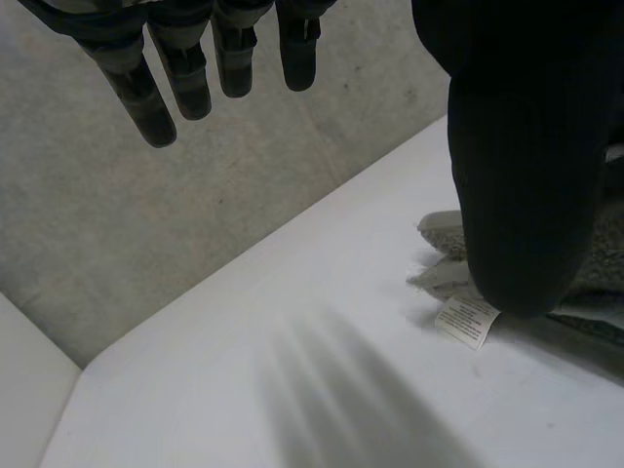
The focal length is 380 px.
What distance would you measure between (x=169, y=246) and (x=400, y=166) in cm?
42.5

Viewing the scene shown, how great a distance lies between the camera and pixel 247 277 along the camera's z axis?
62.2 centimetres

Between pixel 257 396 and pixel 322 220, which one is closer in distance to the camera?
pixel 257 396

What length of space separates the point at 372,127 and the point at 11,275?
668 millimetres

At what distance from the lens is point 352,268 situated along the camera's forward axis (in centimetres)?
48.7

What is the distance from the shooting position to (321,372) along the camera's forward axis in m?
0.385

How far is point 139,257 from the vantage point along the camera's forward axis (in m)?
0.653

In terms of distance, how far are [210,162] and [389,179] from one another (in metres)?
0.306

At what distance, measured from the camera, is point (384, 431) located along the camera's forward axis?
30.5 cm

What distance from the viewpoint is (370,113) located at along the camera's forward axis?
73.3 centimetres

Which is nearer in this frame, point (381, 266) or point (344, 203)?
point (381, 266)

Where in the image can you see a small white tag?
(466, 319)

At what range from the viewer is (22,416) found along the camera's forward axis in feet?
1.550

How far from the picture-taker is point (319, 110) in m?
0.700

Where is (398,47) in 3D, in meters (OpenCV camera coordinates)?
(0.162, -0.362, 0.724)

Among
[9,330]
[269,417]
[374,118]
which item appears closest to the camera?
[269,417]

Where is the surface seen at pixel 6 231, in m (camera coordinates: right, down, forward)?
(-0.472, -0.009, 0.584)

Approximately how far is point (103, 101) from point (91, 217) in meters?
0.184
